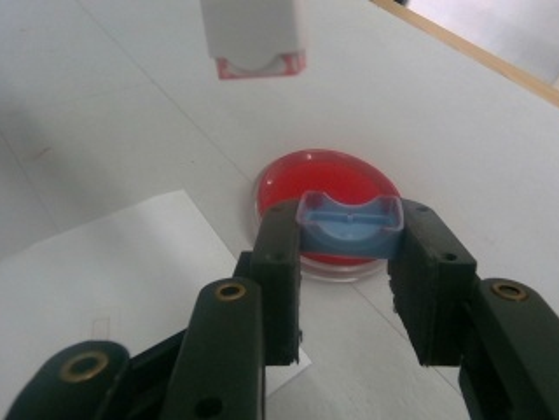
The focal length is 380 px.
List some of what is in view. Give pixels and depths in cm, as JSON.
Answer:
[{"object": "small blue cap", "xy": [350, 224], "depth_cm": 7.9}]

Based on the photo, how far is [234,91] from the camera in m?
0.269

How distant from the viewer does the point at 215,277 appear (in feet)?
0.554

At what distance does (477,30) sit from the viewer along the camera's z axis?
1433 millimetres

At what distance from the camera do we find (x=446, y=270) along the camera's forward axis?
0.068m

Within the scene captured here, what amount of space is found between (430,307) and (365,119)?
218mm

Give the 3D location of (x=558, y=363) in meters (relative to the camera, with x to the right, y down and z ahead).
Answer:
(0.037, 0.020, 0.047)

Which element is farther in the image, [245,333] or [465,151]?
[465,151]

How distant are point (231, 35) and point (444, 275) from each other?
0.073 meters

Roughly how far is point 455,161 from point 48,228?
0.237 metres

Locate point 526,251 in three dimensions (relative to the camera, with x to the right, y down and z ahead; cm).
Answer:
(14.0, 2.3, 20.3)

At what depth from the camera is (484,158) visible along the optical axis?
0.844 feet

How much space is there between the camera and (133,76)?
0.263 metres

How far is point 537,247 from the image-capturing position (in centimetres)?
20.6

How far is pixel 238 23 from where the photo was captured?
0.299 ft

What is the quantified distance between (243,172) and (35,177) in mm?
101

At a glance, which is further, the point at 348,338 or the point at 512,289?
the point at 348,338

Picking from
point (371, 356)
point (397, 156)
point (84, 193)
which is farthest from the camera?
point (397, 156)
